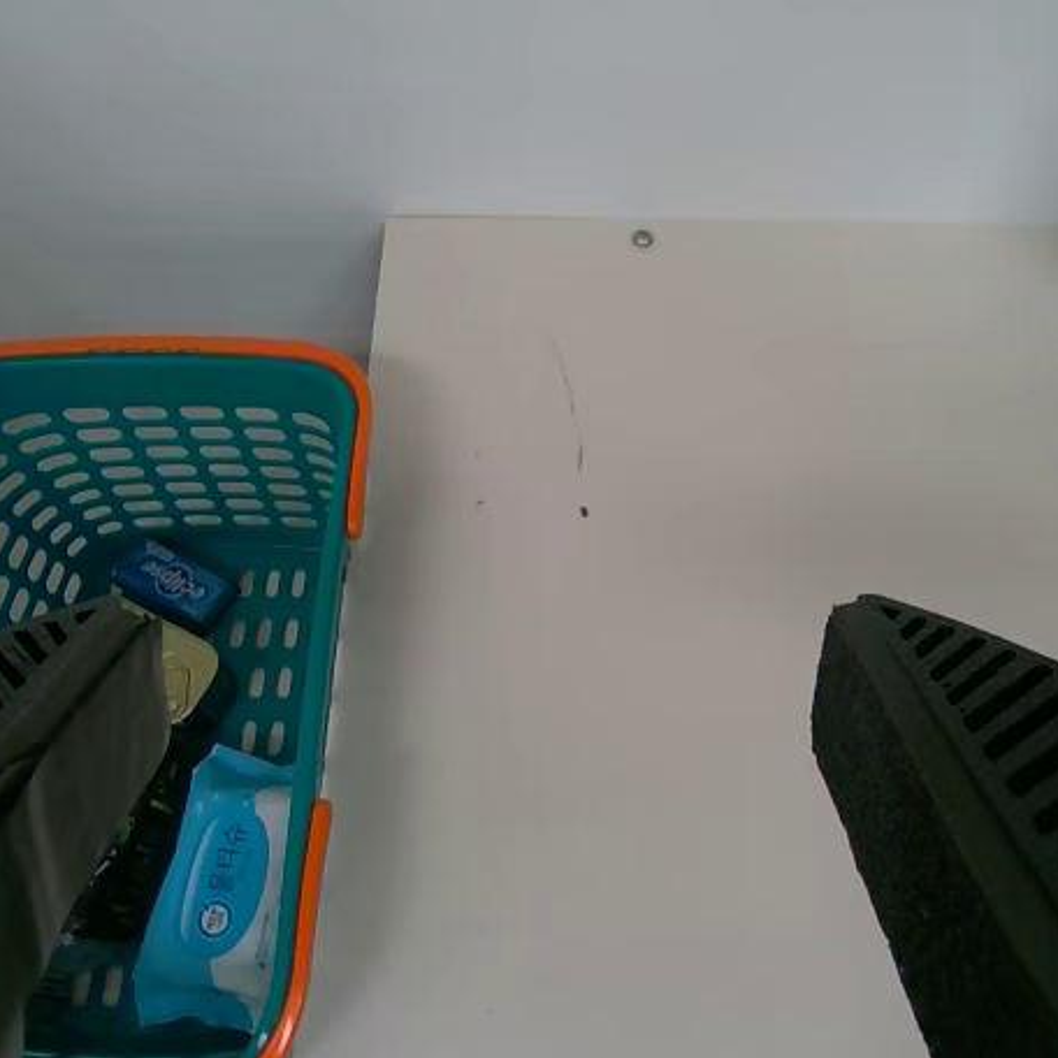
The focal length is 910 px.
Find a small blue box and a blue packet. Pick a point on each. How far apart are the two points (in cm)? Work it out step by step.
Small blue box: at (158, 578), depth ≈ 60.7 cm
Blue packet: at (205, 964), depth ≈ 47.5 cm
Gap across the image ≈ 21.5 cm
Depth gap = 60.7 − 47.5 = 13.2 cm
Total distance = √(gap across the image² + depth gap²) = √(21.5² + 13.2²) = 25.2 cm
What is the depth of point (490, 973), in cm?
39.8
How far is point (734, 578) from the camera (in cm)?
48.5
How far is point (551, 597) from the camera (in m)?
0.479
